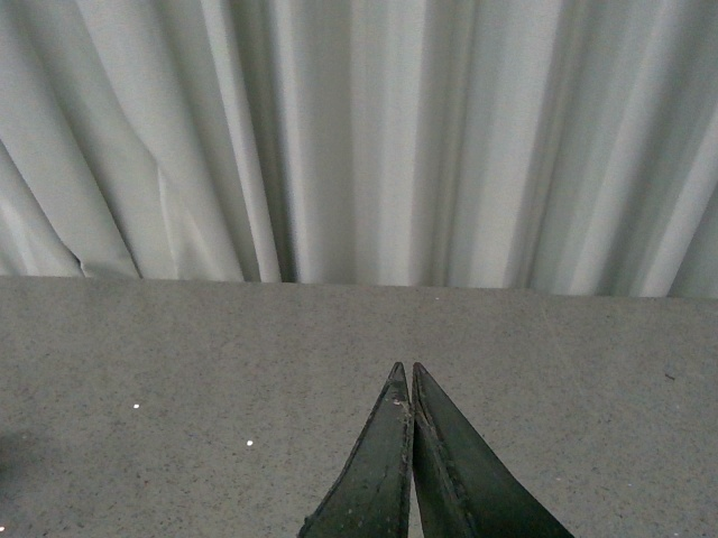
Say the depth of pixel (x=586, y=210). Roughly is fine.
approximately 58 cm
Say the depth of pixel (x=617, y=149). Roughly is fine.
approximately 52 cm
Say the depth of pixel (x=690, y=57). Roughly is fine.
approximately 48 cm
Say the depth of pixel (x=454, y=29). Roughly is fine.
approximately 49 cm
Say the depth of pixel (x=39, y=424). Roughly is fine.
approximately 43 cm
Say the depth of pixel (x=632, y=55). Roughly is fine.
approximately 48 cm
